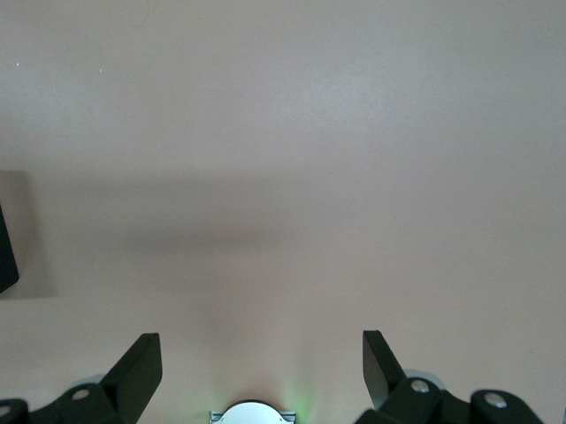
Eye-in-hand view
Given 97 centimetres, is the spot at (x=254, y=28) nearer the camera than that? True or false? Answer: true
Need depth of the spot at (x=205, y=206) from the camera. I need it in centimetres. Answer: Around 62.9 centimetres.
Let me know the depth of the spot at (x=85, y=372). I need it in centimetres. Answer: Estimated at 71.9 centimetres.
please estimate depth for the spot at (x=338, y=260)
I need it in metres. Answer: Maybe 0.653 metres.
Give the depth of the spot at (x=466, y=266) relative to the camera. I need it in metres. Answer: The spot at (x=466, y=266) sits about 0.654 metres away.
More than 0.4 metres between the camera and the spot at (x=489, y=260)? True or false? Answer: true
